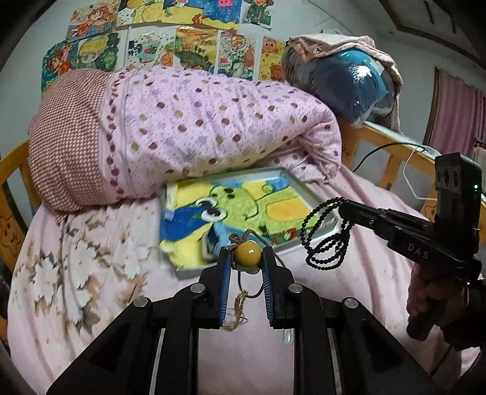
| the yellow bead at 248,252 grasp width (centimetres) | 1.7 |
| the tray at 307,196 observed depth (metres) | 0.467 |
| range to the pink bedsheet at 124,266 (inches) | 10.5 |
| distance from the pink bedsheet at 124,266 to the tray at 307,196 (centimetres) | 44.7 |
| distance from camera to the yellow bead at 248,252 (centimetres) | 11.1 |
